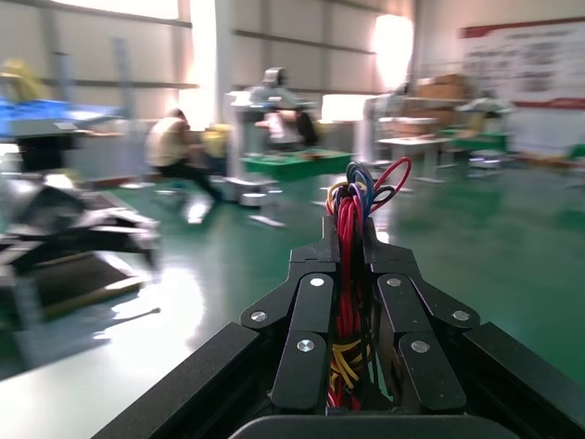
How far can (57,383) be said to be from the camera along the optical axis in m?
0.881

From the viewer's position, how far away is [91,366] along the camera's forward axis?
3.022 ft

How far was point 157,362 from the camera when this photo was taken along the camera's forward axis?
919 mm

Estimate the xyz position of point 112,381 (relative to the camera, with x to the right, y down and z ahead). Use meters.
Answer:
(-0.377, 0.342, 0.870)

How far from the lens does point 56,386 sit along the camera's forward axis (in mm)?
874

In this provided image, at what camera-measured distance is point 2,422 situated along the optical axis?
79.7cm

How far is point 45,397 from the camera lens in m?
0.847

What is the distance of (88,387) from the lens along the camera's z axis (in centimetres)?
86.1

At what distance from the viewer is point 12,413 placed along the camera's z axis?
0.817 meters

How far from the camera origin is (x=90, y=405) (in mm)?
818
